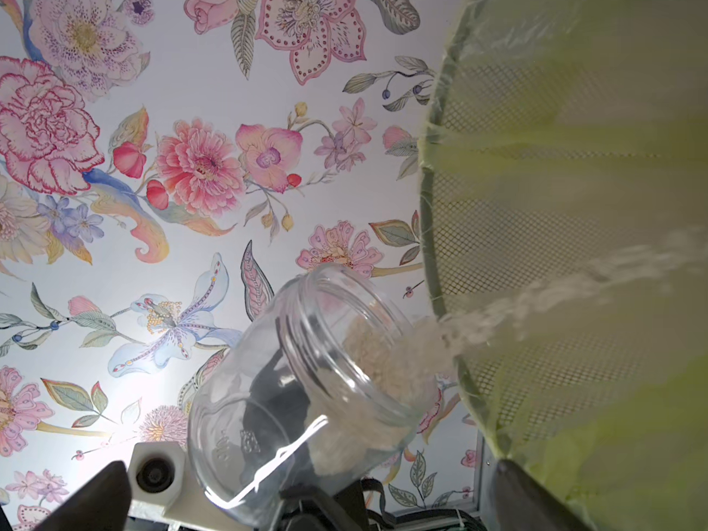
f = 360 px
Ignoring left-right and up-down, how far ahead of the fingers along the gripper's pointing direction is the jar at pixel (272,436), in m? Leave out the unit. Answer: 0.036
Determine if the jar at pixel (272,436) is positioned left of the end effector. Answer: Yes.
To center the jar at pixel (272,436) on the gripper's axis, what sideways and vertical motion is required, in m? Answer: left by 0.015 / down by 0.023
